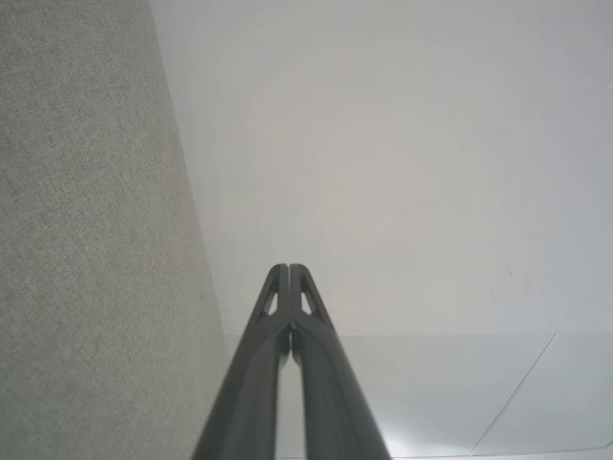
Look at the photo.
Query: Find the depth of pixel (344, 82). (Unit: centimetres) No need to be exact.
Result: I'd say 41 cm.
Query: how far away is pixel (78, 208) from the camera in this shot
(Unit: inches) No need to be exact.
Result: Close to 7 in.
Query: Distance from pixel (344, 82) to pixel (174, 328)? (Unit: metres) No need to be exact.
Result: 0.36 m
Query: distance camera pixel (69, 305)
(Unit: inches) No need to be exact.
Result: 7 in, roughly.
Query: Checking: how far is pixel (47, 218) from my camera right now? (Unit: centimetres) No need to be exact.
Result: It's roughly 15 cm from the lens.
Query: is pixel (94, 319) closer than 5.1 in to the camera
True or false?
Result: False
